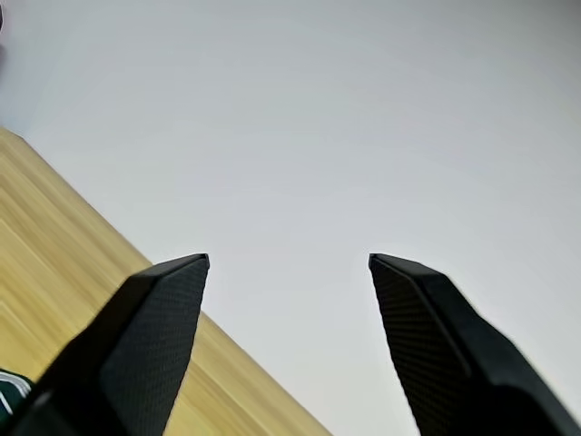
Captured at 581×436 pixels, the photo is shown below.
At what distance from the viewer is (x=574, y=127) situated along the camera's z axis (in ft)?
2.502

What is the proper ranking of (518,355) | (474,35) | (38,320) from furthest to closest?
(474,35) → (38,320) → (518,355)

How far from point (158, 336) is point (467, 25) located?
3.696ft

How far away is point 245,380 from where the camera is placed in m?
0.648

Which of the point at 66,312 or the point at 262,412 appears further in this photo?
the point at 262,412

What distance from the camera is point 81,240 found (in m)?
0.626

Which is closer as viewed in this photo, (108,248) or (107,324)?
(107,324)

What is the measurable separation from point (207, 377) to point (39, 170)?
73.5 cm

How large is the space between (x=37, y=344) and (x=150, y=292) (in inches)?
15.67

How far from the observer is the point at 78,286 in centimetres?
48.3

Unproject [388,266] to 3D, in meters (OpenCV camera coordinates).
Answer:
(0.030, 0.009, 0.084)

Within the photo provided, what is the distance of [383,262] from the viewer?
0.088m

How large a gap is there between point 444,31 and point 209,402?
1.128 m

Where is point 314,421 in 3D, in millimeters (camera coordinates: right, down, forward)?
(67, 494, 736)

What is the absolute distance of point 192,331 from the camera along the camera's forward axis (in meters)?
0.091

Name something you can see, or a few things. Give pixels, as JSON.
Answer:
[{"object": "plain pale backdrop", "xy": [345, 109]}]

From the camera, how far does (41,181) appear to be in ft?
2.320

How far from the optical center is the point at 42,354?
0.323 metres
